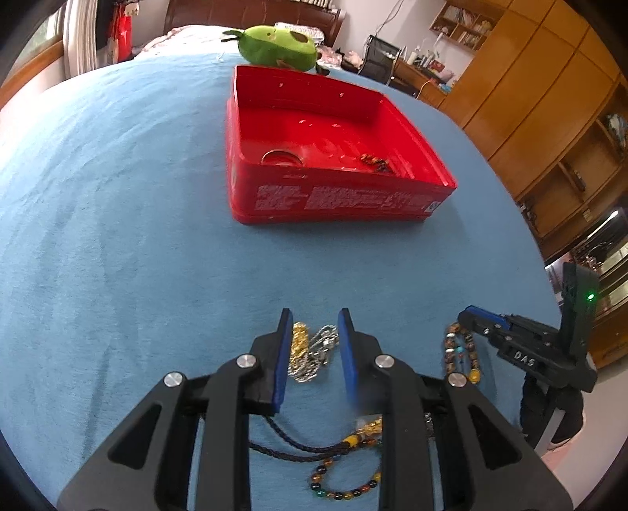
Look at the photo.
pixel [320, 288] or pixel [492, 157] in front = pixel [320, 288]
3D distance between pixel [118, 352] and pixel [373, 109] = 45.5 centimeters
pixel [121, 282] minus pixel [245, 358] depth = 6.1 centimeters
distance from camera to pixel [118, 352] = 11.5 centimeters
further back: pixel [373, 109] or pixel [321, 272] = pixel [373, 109]
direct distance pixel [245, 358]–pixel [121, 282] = 13.7 centimeters
